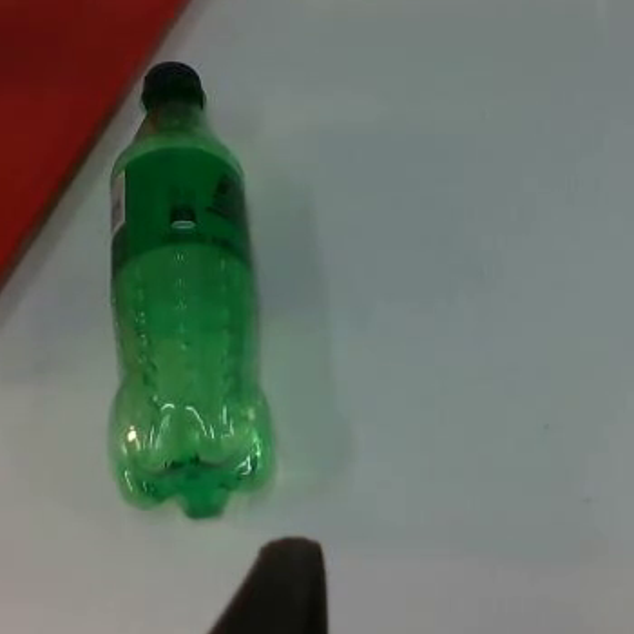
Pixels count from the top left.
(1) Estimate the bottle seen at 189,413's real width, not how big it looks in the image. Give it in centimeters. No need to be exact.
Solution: approx. 6 centimeters
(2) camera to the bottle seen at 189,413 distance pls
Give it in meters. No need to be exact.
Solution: approx. 0.42 meters
